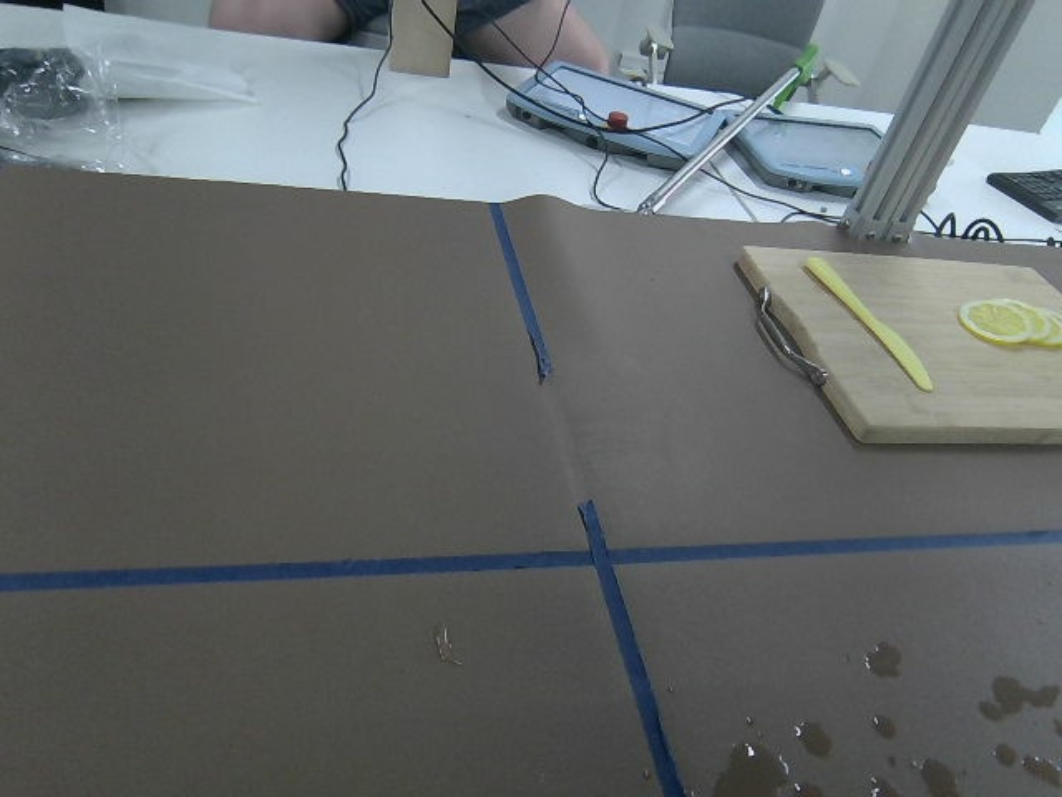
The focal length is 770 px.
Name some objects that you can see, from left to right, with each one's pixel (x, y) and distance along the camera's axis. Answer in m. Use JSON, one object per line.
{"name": "clear plastic bag", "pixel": [57, 105], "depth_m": 0.821}
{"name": "gray office chair", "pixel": [375, 35], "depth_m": 1.347}
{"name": "yellow plastic knife", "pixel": [818, 268], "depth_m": 0.677}
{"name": "wooden cutting board", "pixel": [984, 392], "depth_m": 0.587}
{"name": "lemon slice", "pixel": [994, 321], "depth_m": 0.661}
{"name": "lemon slice", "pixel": [1037, 326], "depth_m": 0.662}
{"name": "black keyboard", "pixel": [1041, 191], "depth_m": 1.271}

